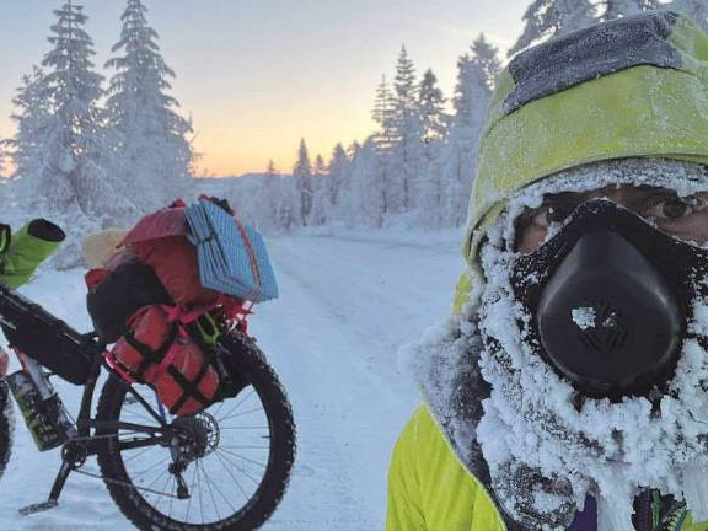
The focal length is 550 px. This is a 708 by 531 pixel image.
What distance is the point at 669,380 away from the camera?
101cm

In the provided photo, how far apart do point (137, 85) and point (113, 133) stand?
19.3ft

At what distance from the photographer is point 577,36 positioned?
1.39 metres

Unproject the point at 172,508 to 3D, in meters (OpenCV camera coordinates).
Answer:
(-1.08, 1.44, 3.19)

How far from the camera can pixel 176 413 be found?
9.09 feet

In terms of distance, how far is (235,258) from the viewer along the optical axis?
2.74m

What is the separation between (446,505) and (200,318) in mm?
1790

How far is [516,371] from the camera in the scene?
1146mm

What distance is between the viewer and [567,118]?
1.24 metres

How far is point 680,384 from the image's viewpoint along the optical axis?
3.26 ft

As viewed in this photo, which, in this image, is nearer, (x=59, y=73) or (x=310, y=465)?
(x=310, y=465)

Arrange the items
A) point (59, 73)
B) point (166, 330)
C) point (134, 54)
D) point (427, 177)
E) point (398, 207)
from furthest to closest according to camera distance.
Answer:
point (398, 207) > point (427, 177) > point (134, 54) > point (59, 73) > point (166, 330)

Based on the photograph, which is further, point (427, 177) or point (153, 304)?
point (427, 177)

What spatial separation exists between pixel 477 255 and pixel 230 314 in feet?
5.91

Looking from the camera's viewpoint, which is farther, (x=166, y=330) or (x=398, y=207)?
(x=398, y=207)

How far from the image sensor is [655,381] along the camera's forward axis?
1.02m

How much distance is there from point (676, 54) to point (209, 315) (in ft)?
7.43

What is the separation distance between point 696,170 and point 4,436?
3384 mm

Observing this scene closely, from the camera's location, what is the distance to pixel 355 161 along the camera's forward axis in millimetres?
73418

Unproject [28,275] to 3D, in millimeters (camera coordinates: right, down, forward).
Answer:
(-2084, 67, 3374)

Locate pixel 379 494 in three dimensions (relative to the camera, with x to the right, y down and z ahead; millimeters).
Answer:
(150, 1413, 3408)

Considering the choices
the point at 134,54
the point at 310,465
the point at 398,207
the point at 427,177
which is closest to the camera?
the point at 310,465

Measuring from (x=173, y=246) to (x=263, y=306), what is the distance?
7.95 meters
